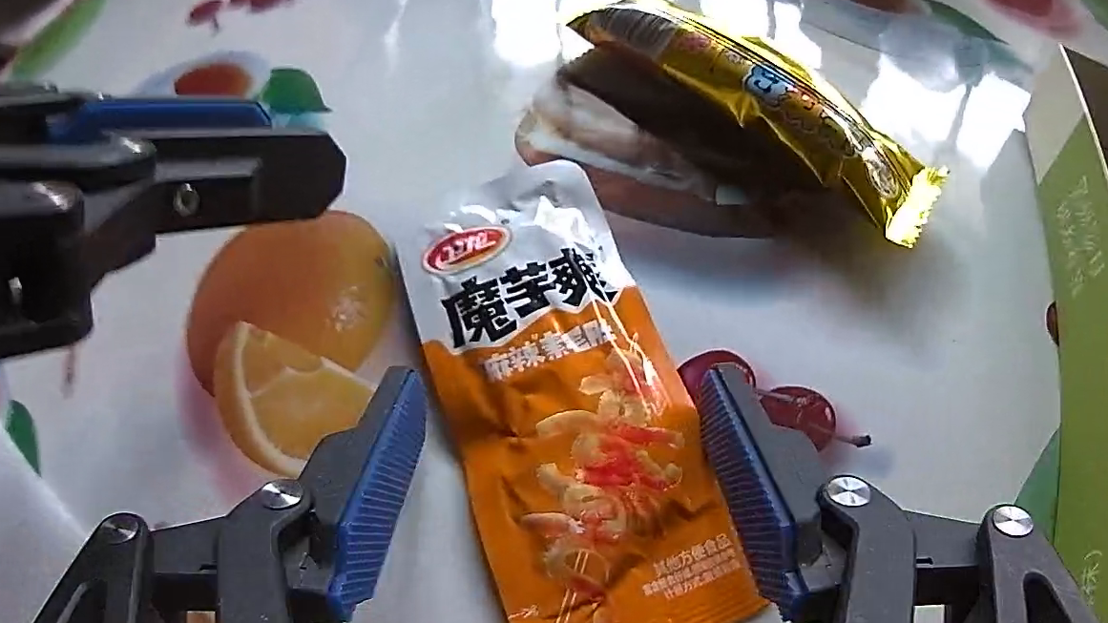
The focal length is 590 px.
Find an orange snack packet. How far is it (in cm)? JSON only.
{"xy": [616, 559], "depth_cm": 10.0}
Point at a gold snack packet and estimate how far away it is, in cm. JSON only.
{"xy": [742, 81], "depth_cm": 15.4}
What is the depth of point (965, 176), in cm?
15.6
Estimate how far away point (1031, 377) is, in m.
0.11
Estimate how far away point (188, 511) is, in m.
0.11
